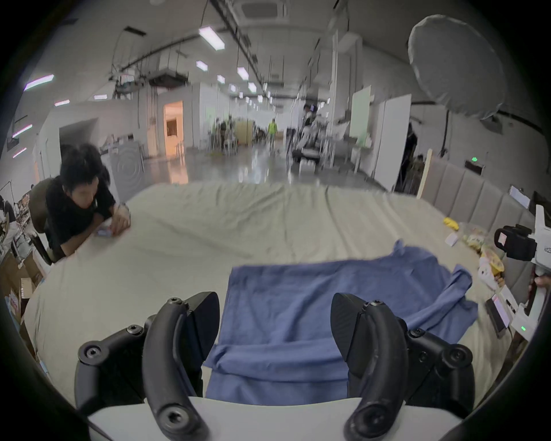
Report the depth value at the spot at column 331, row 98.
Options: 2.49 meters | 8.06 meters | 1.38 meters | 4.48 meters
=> 4.48 meters
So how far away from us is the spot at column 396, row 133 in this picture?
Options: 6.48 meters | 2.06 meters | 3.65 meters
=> 2.06 meters
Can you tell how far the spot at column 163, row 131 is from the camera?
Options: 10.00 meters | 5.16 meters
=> 5.16 meters
